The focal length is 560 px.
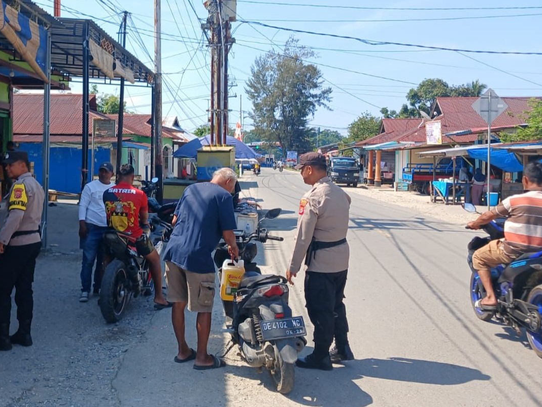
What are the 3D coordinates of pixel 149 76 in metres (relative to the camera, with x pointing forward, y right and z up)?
(17.28, -3.79, 3.95)

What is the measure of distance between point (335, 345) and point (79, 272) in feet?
16.3

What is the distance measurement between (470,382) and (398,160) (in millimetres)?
33520

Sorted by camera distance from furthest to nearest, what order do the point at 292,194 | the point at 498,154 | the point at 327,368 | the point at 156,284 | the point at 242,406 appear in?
1. the point at 292,194
2. the point at 498,154
3. the point at 156,284
4. the point at 327,368
5. the point at 242,406

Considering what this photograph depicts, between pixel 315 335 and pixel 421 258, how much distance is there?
5.94 meters

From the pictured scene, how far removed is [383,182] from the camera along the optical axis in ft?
137

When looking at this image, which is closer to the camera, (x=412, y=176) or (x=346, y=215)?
(x=346, y=215)

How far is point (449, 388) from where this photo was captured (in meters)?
4.56

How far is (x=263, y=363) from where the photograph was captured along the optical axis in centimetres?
449

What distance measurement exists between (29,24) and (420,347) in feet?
24.2

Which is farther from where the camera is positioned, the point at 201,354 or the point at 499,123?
the point at 499,123

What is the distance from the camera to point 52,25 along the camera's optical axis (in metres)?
10.0

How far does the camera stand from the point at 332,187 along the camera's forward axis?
492 cm

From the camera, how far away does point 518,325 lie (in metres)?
5.55

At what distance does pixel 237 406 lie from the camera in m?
4.15

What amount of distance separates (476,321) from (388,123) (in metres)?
42.5

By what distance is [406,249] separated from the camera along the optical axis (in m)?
11.4

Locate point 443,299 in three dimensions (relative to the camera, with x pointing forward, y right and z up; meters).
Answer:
(7.40, 2.28, -1.26)

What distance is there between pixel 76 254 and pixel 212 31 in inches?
580

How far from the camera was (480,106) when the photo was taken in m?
14.1

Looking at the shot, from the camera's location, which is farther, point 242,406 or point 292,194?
point 292,194

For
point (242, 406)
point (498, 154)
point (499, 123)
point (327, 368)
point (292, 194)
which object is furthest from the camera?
point (499, 123)

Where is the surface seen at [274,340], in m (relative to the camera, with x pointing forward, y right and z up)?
(4.37, 0.03, -1.07)
